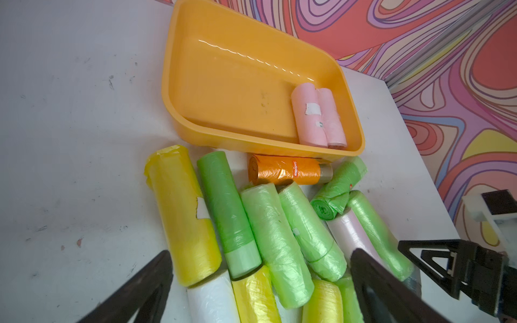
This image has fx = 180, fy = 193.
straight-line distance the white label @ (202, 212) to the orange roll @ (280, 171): 12.8 centimetres
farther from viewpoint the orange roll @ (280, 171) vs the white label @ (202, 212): The orange roll
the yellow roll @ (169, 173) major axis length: 14.0 centimetres
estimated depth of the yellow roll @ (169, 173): 20.5 centimetres
